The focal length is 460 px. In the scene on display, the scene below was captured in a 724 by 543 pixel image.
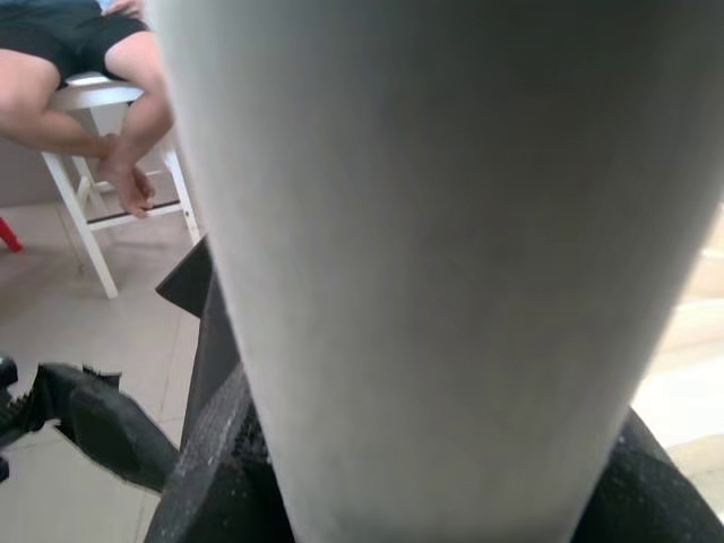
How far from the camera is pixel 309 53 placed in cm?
4.0

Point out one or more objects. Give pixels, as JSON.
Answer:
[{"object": "seated person", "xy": [102, 102]}]

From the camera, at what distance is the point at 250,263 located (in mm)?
52

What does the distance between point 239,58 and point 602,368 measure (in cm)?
5.1

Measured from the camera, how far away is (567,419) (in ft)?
0.18

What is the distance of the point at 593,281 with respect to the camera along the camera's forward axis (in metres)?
0.05

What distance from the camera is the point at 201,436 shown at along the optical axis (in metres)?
0.06

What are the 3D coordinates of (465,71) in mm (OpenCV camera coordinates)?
(9, -16, 38)

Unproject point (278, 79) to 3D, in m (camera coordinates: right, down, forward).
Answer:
(-0.008, -0.017, 0.042)

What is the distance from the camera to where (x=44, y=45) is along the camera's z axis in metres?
0.93

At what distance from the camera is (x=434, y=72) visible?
38 millimetres

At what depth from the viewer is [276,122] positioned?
0.143 feet

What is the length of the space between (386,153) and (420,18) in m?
0.01

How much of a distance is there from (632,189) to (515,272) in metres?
0.01

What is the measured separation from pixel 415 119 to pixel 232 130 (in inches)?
0.74
